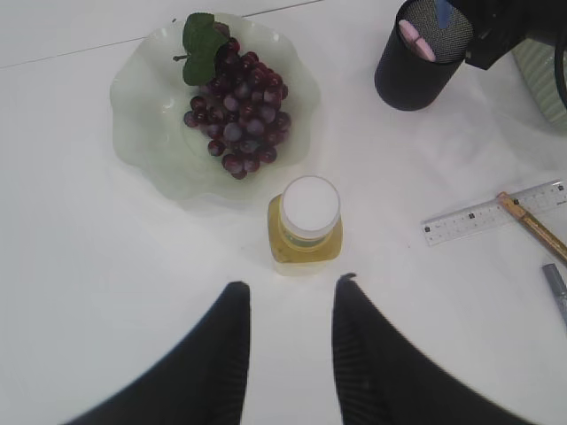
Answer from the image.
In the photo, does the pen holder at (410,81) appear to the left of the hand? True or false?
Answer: False
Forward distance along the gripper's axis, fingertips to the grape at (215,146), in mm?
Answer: 357 millimeters more.
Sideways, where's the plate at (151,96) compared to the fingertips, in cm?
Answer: 15.5 centimeters to the left, approximately.
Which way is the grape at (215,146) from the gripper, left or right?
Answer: My answer: left.
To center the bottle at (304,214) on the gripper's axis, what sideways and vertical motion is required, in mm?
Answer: You'd move 10 millimeters to the right and 37 millimeters down.
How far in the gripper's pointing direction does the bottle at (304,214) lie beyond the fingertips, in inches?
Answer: Something like 6.1 inches.
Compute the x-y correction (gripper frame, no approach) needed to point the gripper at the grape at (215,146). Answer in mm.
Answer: Aligning the claw with the grape at (215,146) in gripper coordinates takes 78 millimeters to the left and 44 millimeters down.
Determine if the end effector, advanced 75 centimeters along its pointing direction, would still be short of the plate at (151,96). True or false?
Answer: False
